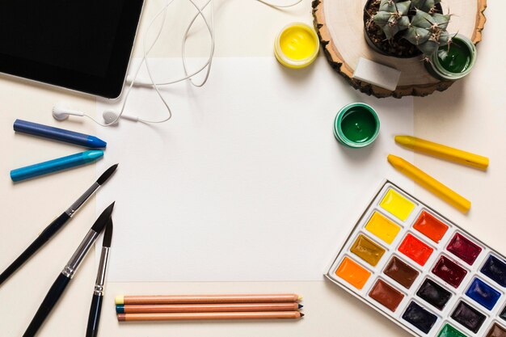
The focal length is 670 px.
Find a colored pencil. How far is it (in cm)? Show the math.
Position in the image: (211, 316)
Edge pixels: (117, 316), (303, 314)
Size in pixels = √((303 - 117)² + (316 - 314)²) = 186 px
True size ≈ 17.1 cm
Depth = focal length · true size / size in pixels = 670 · 17.1 / 186 = 61.6 cm
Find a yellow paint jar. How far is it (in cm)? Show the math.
Position in the image: (297, 45)
Edge pixels: (280, 63), (312, 28)
Size in pixels = √((312 - 280)² + (63 - 28)²) = 47 px
True size ≈ 4.4 cm
Depth = focal length · true size / size in pixels = 670 · 4.4 / 47 = 62.7 cm
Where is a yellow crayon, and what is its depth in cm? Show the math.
Position in the image: (443, 152)
Edge pixels: (395, 138), (487, 164)
Size in pixels = √((487 - 395)² + (164 - 138)²) = 96 px
True size ≈ 8.9 cm
Depth = focal length · true size / size in pixels = 670 · 8.9 / 96 = 62.1 cm
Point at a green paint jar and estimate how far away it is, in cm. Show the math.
Position in the image: (453, 60)
Edge pixels: (432, 74), (474, 44)
Size in pixels = √((474 - 432)² + (74 - 44)²) = 52 px
True size ≈ 4.6 cm
Depth = focal length · true size / size in pixels = 670 · 4.6 / 52 = 59.3 cm
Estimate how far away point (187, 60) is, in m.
0.630
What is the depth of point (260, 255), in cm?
62.7
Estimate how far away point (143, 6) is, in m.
0.628
